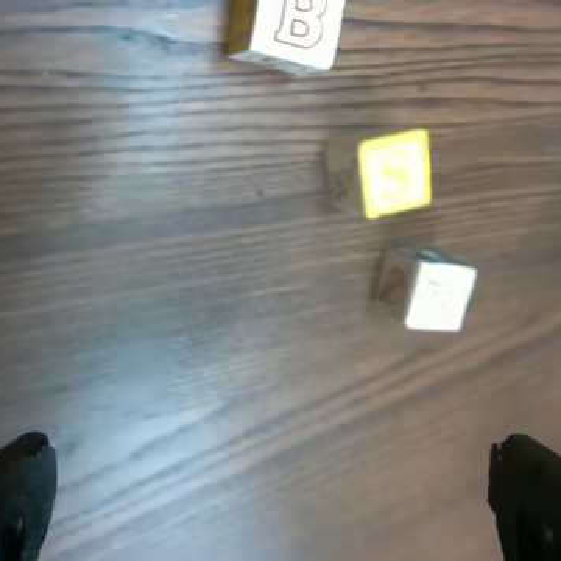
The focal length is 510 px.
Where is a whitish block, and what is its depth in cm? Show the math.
Position in the image: (427, 282)
Opposite edges: (380, 278), (467, 303)
Size in the image = √((467 - 380)² + (303 - 278)²) = 91 px
True size ≈ 4.0 cm
Depth = focal length × true size / size in the image = 510 × 4.0 / 91 = 22.4 cm
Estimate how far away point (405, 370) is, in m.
0.268
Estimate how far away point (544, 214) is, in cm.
26.7
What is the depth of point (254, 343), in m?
0.231
